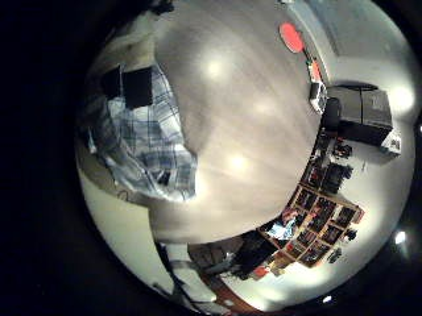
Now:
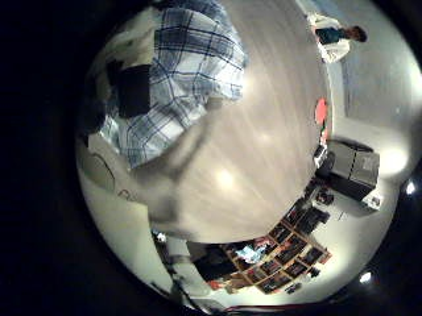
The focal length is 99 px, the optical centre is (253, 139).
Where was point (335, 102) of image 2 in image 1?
[319, 42]
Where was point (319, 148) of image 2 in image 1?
[313, 86]
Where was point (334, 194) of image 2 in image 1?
[350, 144]
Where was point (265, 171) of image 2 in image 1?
[213, 133]
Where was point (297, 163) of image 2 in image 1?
[282, 111]
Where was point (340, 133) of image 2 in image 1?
[337, 76]
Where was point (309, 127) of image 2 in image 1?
[279, 54]
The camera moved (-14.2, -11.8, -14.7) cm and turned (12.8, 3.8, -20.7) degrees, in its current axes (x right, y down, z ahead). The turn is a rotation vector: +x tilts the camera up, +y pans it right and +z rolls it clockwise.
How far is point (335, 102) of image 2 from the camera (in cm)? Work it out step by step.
In image 1: (319, 42)
Lens distortion: too large to triangulate
Depth ≈ 136.4 cm
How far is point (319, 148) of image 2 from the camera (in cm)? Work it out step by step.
In image 1: (313, 86)
Lens distortion: too large to triangulate
Depth ≈ 64.3 cm
